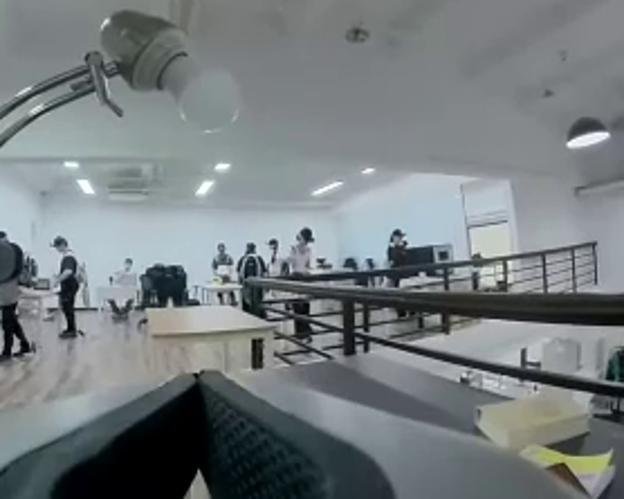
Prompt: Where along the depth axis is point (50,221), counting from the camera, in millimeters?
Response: 4224 millimeters

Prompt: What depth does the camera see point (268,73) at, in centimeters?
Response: 334.5 centimeters

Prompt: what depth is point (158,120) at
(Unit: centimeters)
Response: 282.7 centimeters

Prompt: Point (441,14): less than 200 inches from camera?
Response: yep

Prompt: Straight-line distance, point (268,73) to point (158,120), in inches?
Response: 52.0 inches

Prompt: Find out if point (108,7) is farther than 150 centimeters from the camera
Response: yep

